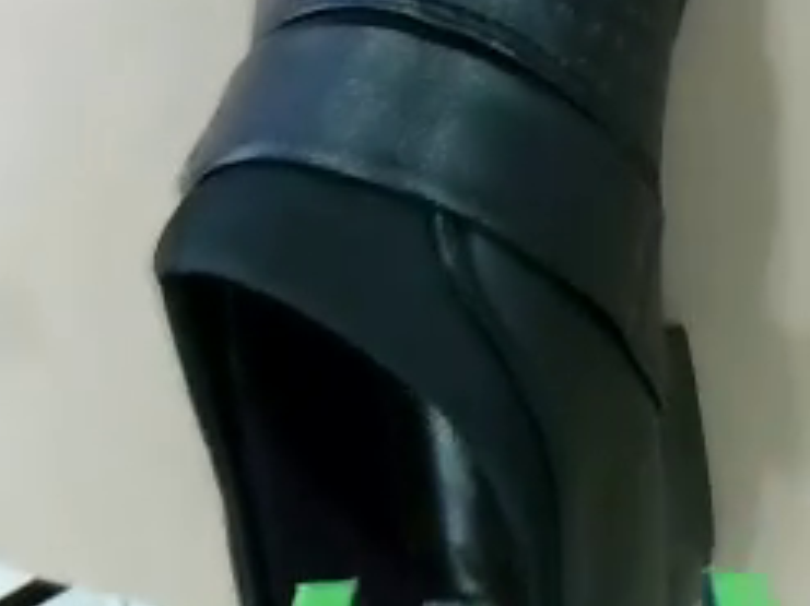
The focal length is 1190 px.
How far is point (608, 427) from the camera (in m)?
0.171
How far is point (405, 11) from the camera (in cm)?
16.3
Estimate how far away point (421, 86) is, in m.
0.158
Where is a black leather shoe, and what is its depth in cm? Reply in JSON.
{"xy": [441, 375], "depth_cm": 15.3}
